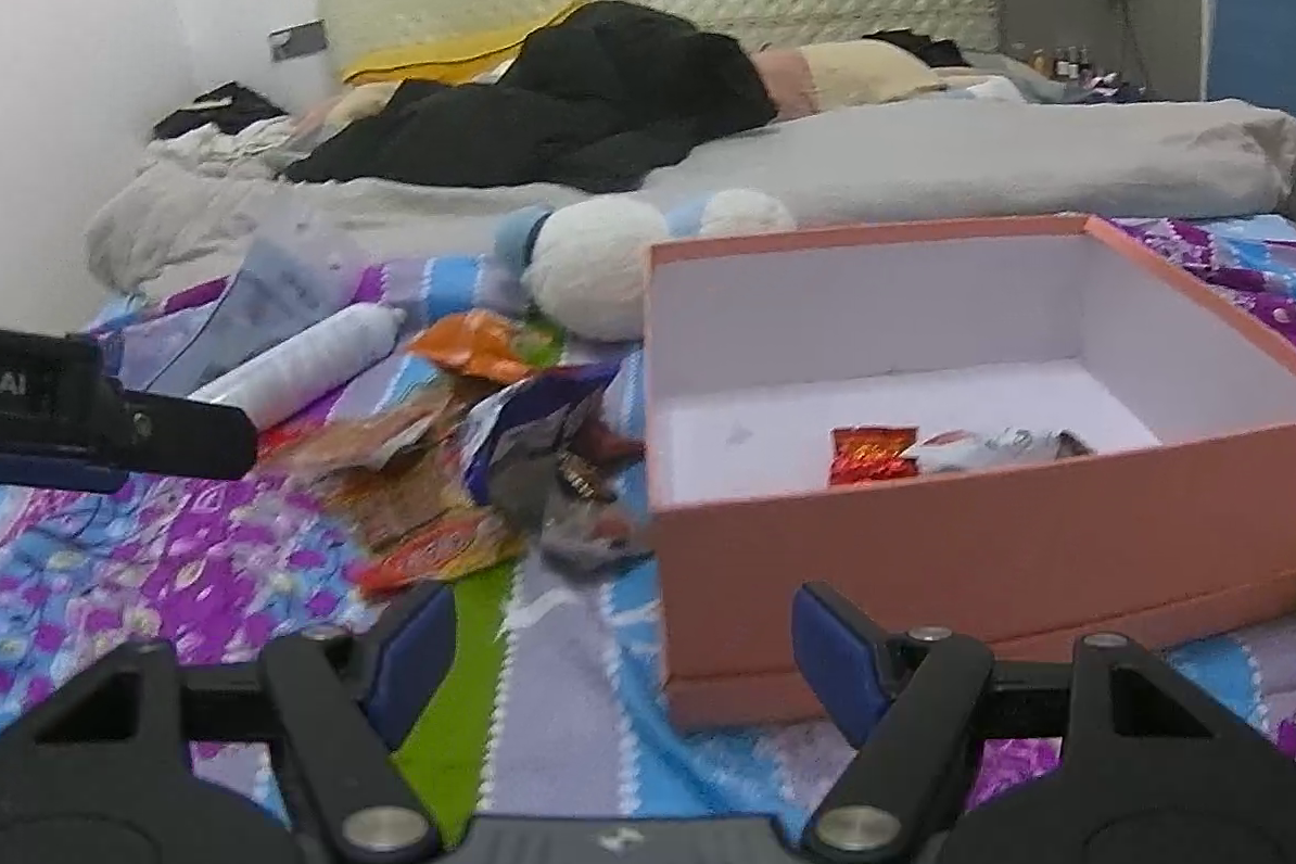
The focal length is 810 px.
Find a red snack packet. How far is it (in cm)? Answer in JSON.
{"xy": [873, 456], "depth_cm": 45.5}
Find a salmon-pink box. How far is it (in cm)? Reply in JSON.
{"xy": [992, 526], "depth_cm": 27.2}
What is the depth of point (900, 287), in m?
0.54
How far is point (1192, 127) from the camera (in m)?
0.86
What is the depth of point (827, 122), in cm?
103.9
